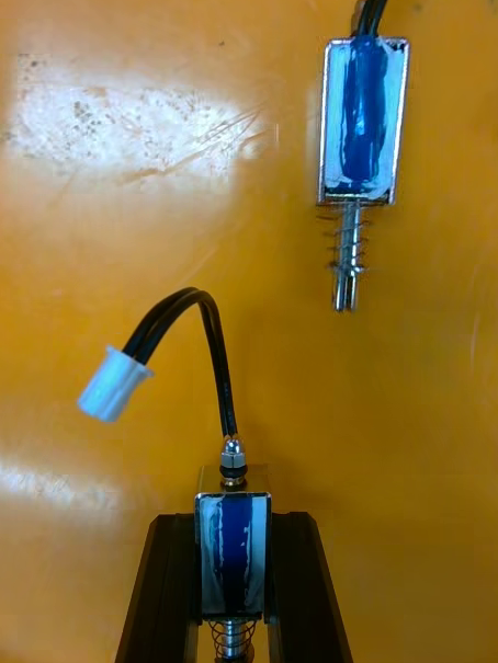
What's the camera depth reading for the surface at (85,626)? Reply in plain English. 12.6 cm.
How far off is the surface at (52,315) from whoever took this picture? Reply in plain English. Depth: 10.6 cm.
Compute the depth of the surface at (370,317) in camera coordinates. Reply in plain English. Roughly 10.6 cm from the viewpoint.
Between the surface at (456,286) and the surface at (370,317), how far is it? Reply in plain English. Roughly 2.2 cm.
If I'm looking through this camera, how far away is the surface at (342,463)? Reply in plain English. The surface at (342,463) sits about 11.4 cm away.
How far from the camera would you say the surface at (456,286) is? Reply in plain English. Roughly 10.4 cm from the viewpoint.
